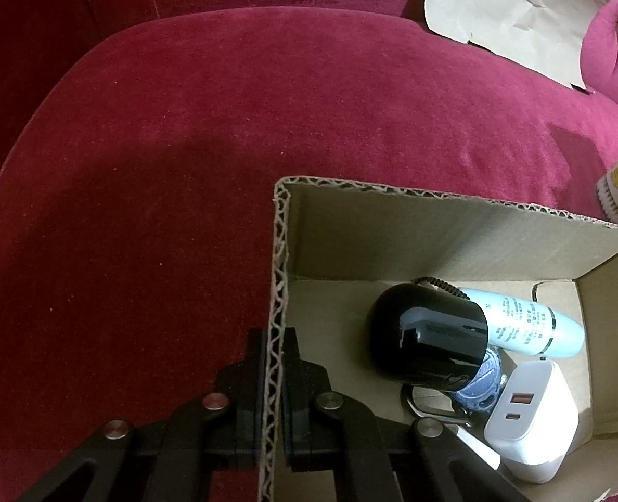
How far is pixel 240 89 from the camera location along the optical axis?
0.199 m

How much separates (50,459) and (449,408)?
0.187 metres

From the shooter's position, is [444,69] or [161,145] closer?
[161,145]

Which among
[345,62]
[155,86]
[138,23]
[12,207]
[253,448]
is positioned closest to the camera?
[253,448]

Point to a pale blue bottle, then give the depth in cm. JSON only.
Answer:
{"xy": [529, 324], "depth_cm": 12.0}

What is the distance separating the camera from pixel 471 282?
148 millimetres

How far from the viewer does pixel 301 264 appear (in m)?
0.128

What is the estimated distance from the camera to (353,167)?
0.575 feet

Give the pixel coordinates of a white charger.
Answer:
(534, 416)

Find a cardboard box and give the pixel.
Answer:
(612,312)

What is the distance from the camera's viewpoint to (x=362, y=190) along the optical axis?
0.088 meters

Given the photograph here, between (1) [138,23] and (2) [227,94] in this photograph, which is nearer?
(2) [227,94]

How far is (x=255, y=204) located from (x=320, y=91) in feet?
0.344

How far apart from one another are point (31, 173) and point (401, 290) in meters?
0.238

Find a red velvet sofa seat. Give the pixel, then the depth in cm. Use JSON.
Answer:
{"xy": [144, 207], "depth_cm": 15.1}

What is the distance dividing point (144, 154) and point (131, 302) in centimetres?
9.2

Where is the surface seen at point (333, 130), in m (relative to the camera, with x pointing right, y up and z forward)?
(0.016, 0.074, 0.187)

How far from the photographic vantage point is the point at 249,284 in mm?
139

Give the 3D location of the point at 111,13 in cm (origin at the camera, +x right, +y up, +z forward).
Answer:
(-22.6, 29.3, 25.2)

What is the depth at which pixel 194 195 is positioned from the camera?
15.7 centimetres

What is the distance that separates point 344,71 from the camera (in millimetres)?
218
